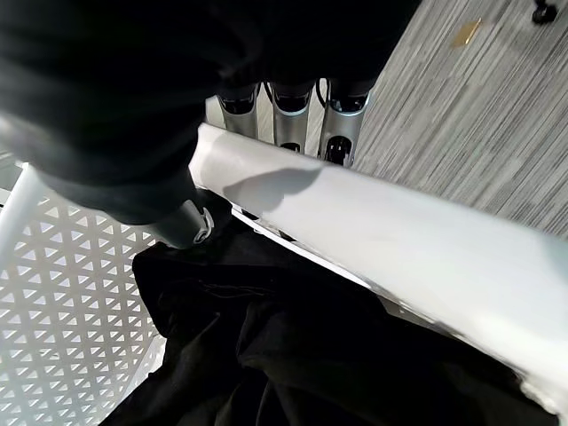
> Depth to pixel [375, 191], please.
83 millimetres
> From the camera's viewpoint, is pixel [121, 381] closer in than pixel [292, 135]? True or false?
False
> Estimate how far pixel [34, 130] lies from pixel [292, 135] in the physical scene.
103 millimetres
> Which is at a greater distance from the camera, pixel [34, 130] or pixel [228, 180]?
Pixel [228, 180]
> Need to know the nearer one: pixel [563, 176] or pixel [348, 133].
Pixel [348, 133]
